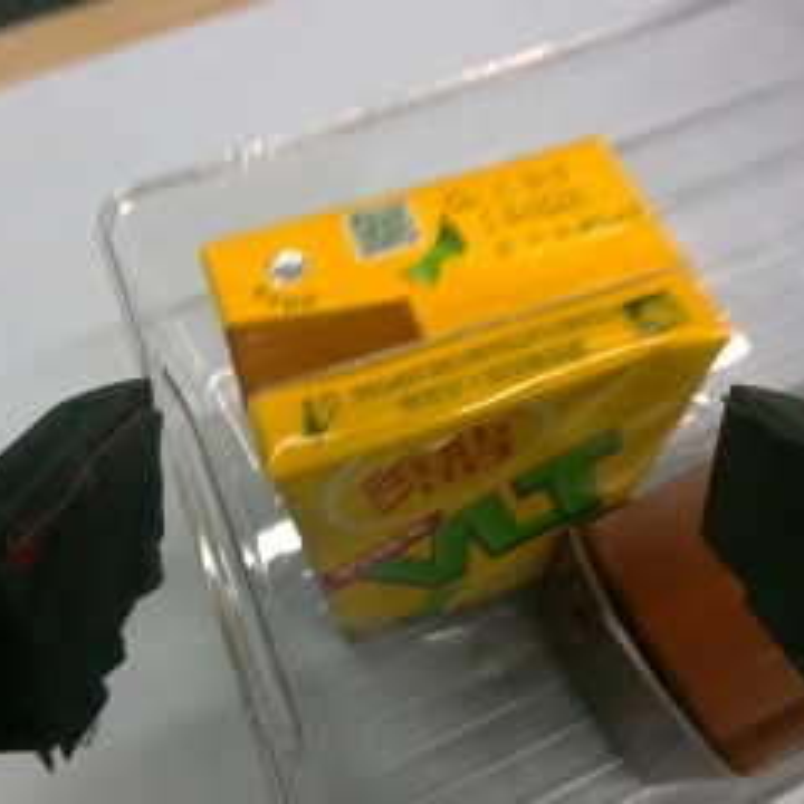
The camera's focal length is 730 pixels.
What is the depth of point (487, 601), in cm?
18.4
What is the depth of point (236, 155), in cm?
28.2
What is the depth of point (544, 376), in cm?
9.2
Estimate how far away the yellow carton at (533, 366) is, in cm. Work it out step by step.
True size ≈ 6.1 cm
Opposite edges: (259, 447), (718, 312)
Size in pixels = sqrt((718 - 259)^2 + (447 - 312)^2) = 478 px
Distance from the camera = focal length * true size / size in pixels = 730 * 6.1 / 478 = 9.3 cm
